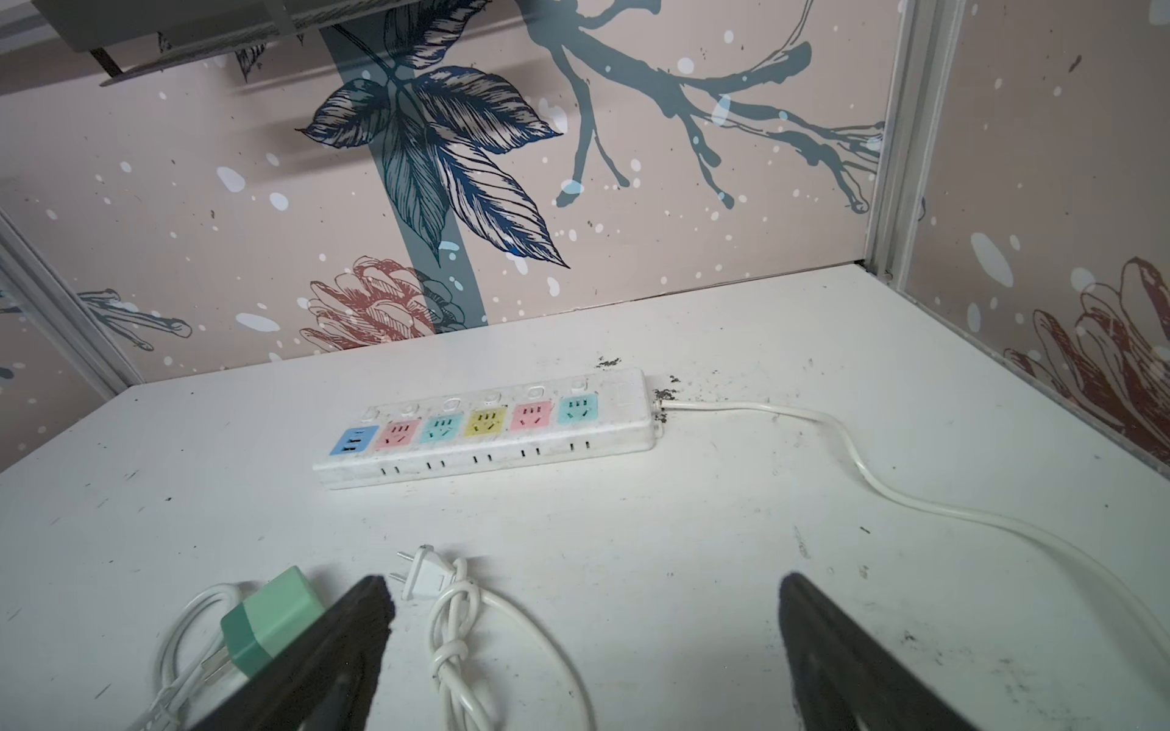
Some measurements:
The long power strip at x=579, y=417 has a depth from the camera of 34.6 centimetres.
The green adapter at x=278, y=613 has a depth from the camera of 25.3 centimetres.
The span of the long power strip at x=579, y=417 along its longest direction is 28.9 centimetres.
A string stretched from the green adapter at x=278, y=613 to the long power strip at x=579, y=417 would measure 23.1 centimetres.
